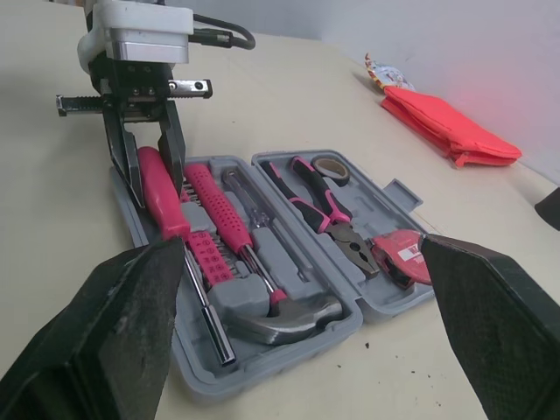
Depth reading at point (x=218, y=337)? 0.186 metres
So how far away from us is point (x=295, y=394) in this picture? 0.183 metres
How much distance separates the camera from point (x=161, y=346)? 0.078 metres
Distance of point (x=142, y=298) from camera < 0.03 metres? nope
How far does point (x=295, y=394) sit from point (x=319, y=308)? 0.053 metres
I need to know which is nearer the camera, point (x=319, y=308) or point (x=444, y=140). point (x=319, y=308)
